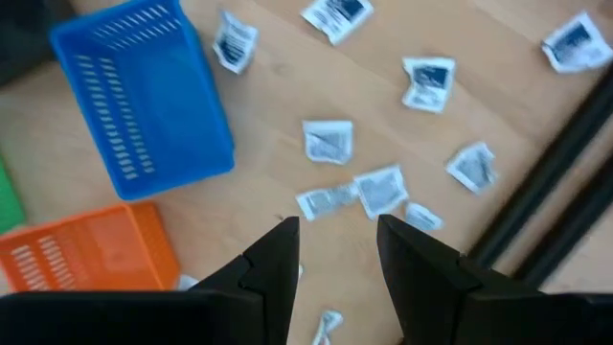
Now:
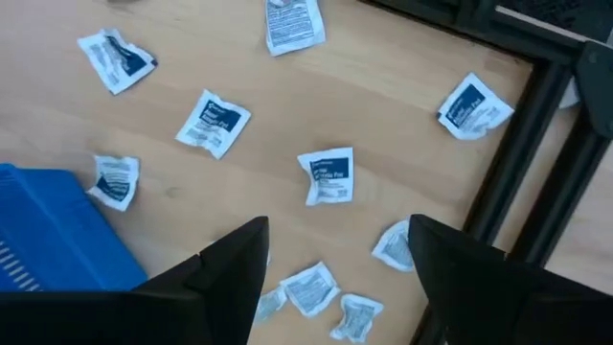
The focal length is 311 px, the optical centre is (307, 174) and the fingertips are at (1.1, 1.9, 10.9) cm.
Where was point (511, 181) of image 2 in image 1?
[592, 127]
